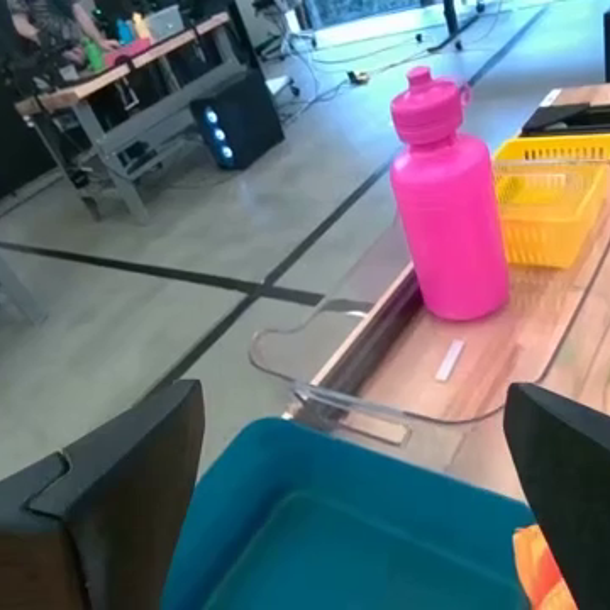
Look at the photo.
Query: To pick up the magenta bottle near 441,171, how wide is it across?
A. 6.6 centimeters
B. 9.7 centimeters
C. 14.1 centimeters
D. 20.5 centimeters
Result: A. 6.6 centimeters
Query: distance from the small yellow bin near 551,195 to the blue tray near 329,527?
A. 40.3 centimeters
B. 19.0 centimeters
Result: A. 40.3 centimeters
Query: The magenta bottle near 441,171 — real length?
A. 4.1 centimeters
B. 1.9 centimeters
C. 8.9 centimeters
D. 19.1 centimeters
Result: D. 19.1 centimeters
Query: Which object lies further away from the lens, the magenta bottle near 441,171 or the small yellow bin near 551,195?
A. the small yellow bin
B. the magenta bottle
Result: A. the small yellow bin
